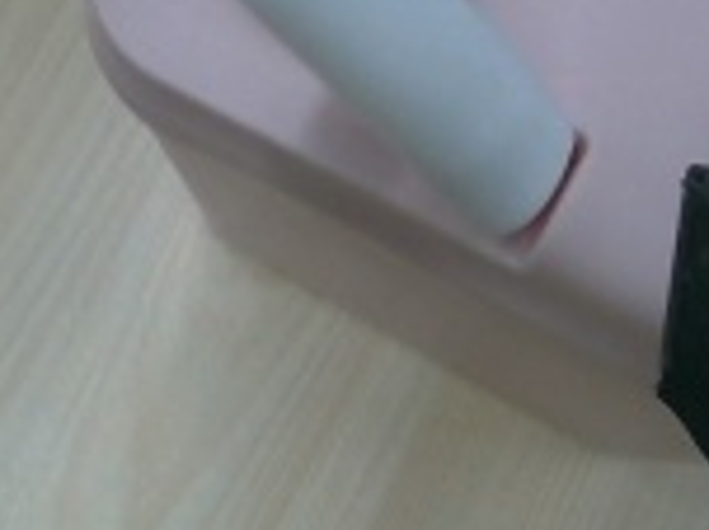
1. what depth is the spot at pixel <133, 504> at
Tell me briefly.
Estimated at 11in.
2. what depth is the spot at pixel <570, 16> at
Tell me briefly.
Estimated at 6in.
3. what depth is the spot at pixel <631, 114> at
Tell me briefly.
Estimated at 6in.
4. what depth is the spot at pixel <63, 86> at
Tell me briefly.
Estimated at 12in.
